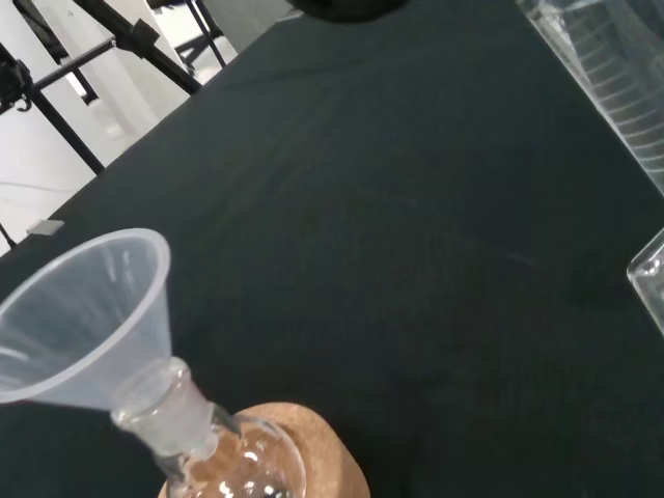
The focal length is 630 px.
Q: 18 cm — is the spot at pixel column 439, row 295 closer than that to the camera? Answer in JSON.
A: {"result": false}
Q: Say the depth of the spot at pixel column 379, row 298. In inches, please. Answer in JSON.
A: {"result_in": 12.9}
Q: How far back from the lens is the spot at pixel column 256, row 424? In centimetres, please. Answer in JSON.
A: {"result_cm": 23.0}
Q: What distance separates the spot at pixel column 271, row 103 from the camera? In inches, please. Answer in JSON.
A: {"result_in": 23.7}
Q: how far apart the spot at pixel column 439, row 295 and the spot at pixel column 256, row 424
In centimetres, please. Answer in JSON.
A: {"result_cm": 12.0}
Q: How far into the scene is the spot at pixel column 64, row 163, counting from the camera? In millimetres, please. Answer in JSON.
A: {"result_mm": 2229}
